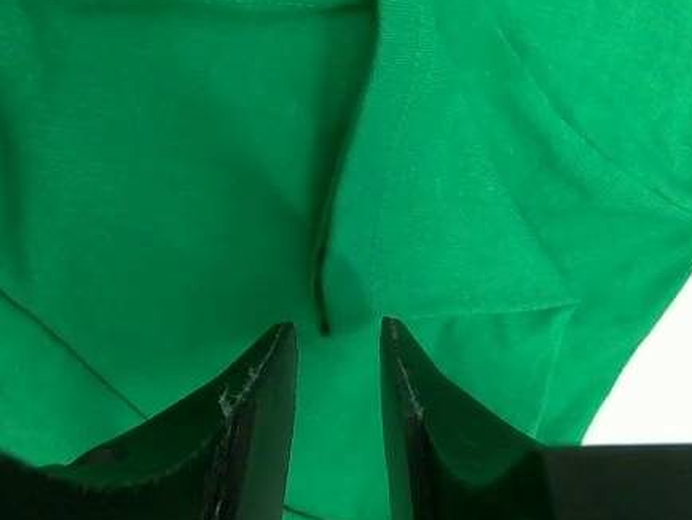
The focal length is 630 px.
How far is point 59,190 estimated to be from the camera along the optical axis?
0.131 metres

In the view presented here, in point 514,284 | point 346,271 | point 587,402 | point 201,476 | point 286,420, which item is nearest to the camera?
point 201,476

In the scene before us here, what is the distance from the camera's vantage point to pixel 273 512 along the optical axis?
114 millimetres

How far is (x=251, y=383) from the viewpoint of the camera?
10.3cm

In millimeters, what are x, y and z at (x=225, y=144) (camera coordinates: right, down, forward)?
(-27, -26, 142)

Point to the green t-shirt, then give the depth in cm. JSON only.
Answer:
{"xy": [136, 152], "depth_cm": 13.5}

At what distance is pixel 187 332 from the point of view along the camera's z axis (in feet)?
0.514

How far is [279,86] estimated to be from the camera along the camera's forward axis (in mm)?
141

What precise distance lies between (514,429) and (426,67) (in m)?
0.097

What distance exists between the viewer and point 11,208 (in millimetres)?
129

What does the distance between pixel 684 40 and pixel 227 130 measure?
0.135 m

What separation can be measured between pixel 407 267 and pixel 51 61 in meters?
0.100

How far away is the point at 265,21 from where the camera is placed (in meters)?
0.135

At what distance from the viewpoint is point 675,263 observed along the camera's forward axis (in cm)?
20.7

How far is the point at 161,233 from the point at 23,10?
0.052m

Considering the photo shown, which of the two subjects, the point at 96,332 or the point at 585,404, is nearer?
the point at 96,332

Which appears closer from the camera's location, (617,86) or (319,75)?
(319,75)

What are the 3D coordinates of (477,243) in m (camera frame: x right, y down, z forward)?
(0.038, -0.005, 0.179)
